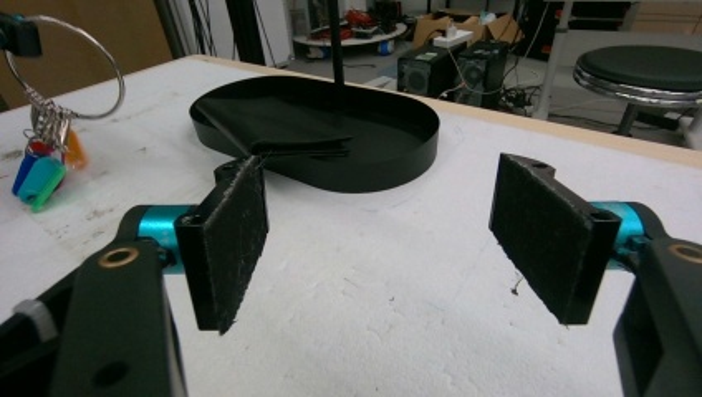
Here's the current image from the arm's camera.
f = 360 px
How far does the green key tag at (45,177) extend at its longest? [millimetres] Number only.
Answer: 48
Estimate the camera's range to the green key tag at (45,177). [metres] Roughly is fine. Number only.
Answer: 0.32
